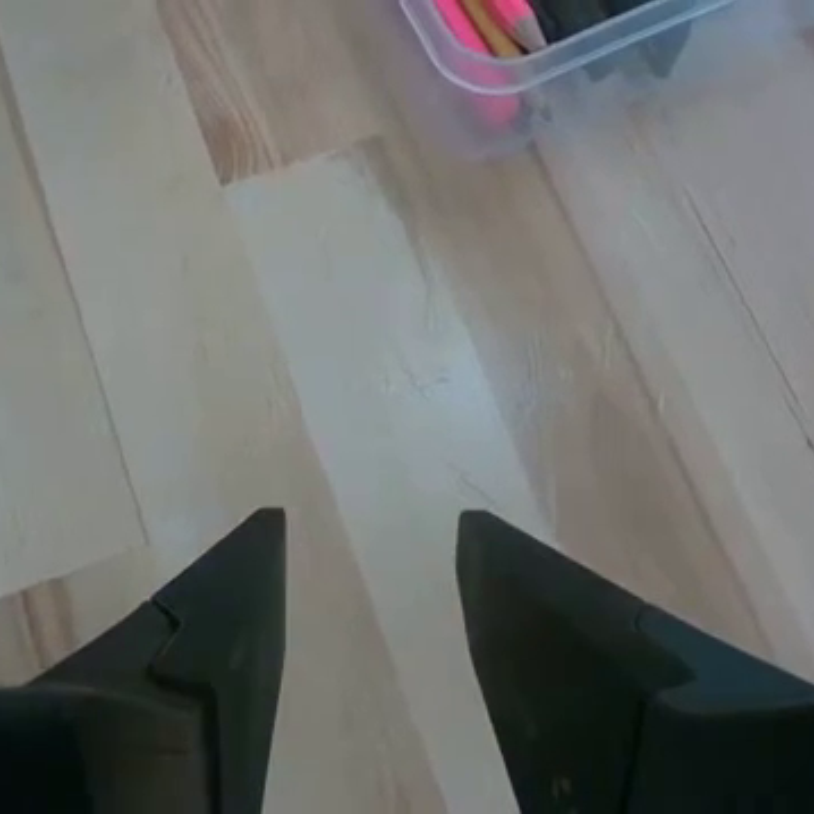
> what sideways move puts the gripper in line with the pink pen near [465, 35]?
2.9 centimeters to the right to line up with the pink pen near [465, 35].
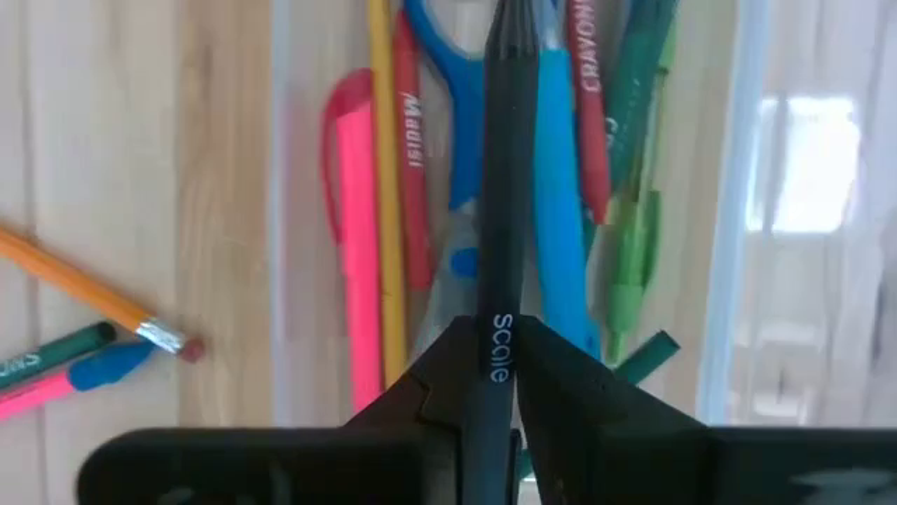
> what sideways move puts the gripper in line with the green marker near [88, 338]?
12.8 centimeters to the left to line up with the green marker near [88, 338].
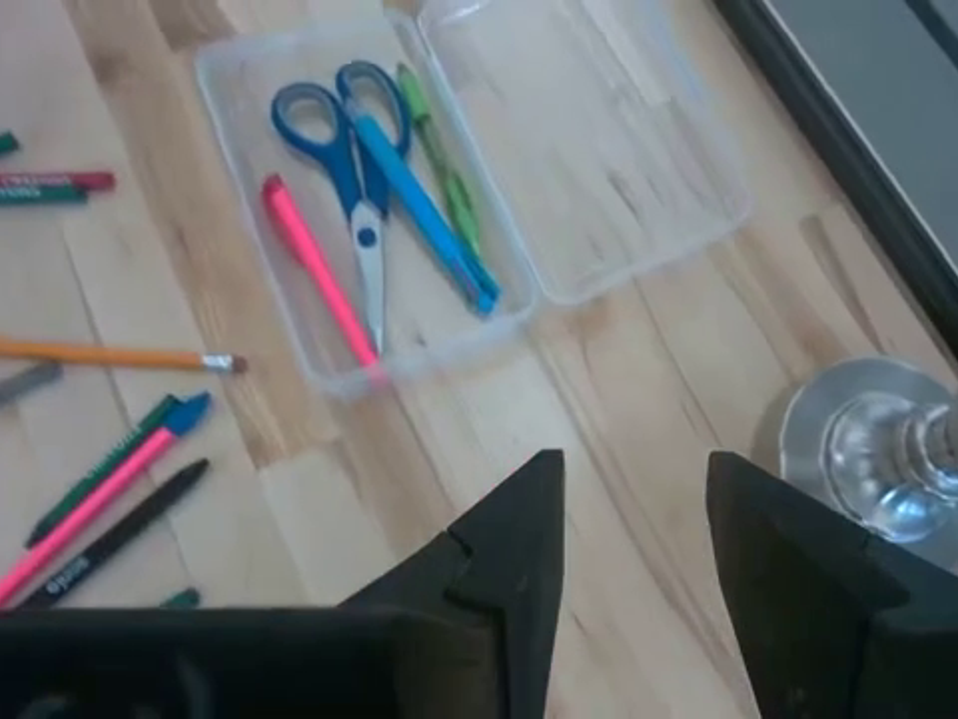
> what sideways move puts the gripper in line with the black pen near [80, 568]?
23.6 centimeters to the left to line up with the black pen near [80, 568].
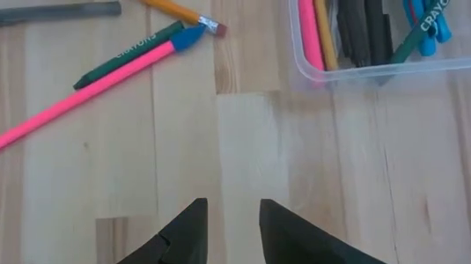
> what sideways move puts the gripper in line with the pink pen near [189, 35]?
2.3 centimeters to the left to line up with the pink pen near [189, 35].
